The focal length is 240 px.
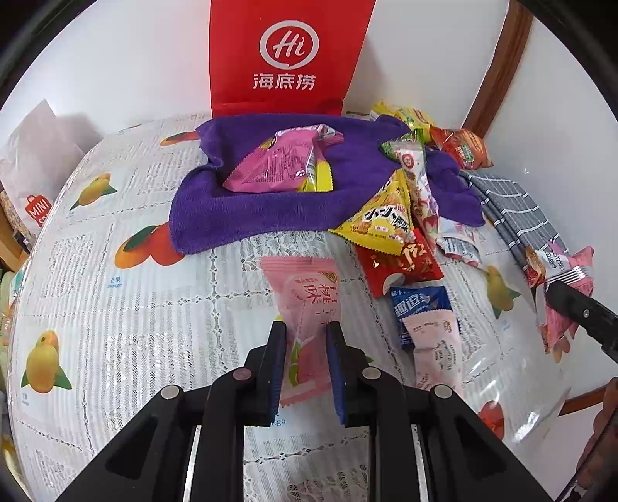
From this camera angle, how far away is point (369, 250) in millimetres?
208

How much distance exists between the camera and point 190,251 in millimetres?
184

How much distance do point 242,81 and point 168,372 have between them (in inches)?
14.67

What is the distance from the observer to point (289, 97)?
0.305m

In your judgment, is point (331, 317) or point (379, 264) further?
point (379, 264)

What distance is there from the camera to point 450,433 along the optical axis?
0.044 m

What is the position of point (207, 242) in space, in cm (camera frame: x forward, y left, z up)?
(18.8, 8.2, 2.2)

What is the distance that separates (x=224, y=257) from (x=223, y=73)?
0.929 ft

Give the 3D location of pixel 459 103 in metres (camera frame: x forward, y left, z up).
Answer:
(0.445, -0.444, 0.474)

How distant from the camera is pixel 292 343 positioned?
0.105 meters

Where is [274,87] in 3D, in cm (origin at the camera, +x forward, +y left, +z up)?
(28.4, 4.7, 27.7)

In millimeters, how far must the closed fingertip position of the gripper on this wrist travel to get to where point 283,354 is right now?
39

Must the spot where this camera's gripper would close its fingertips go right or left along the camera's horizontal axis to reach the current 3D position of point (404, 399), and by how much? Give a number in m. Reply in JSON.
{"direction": "right", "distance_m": 0.031}

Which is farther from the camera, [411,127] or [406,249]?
[411,127]

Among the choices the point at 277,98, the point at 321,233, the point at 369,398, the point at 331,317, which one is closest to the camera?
the point at 369,398

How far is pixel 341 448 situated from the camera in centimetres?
11.9

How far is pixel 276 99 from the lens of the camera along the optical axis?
305 millimetres

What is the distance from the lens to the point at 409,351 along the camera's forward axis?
0.164 meters

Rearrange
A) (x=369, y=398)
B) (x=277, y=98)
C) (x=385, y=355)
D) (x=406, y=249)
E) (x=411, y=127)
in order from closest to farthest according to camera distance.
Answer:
(x=369, y=398)
(x=385, y=355)
(x=406, y=249)
(x=277, y=98)
(x=411, y=127)

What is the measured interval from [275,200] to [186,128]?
0.306 metres

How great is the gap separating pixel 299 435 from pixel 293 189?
205 millimetres

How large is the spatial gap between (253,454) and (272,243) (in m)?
0.167

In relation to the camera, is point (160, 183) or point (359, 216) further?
point (160, 183)

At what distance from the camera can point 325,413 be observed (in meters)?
0.132

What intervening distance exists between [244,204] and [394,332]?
6.19 inches

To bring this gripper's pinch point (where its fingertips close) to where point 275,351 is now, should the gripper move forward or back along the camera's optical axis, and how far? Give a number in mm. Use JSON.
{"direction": "back", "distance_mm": 44}

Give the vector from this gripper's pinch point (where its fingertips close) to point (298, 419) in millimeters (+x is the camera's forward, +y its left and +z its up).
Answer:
(-3, 4, -60)
